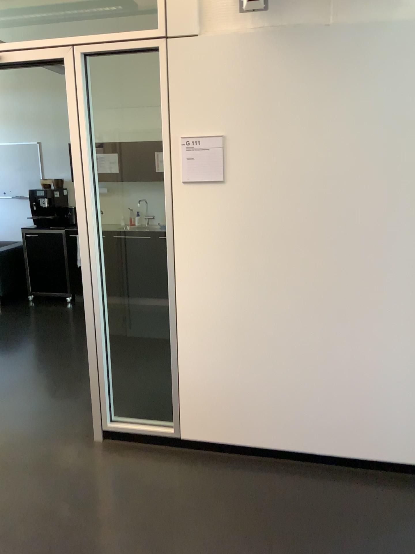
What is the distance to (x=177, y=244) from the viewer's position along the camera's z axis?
2.38m

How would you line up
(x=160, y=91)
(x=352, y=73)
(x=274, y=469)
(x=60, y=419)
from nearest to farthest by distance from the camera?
(x=352, y=73)
(x=160, y=91)
(x=274, y=469)
(x=60, y=419)

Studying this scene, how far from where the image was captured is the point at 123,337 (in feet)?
14.4

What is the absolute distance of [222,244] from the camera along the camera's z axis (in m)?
2.33

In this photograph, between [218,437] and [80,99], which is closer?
[80,99]

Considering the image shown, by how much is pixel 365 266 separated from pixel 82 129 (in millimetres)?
1538

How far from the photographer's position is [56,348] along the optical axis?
13.5 ft

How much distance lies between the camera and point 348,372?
91.6 inches

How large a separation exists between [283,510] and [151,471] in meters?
0.70

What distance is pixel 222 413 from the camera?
2.53m

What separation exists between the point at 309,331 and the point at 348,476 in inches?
30.2

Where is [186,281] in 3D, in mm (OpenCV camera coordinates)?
(-108, 54, 2414)

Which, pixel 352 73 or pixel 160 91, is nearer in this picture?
pixel 352 73

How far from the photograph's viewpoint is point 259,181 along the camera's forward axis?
2.21m

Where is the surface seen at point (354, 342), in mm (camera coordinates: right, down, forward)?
(732, 351, 2285)

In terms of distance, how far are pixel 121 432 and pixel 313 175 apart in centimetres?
179

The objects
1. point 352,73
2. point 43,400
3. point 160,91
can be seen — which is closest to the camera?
point 352,73

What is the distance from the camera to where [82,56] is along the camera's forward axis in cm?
229

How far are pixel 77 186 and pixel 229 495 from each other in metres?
1.71

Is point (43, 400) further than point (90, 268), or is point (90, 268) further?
point (43, 400)

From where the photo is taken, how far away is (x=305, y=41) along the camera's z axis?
204 cm

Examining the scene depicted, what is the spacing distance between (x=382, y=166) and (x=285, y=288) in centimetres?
72

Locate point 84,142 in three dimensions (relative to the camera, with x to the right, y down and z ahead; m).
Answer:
(-0.61, -0.64, 2.31)
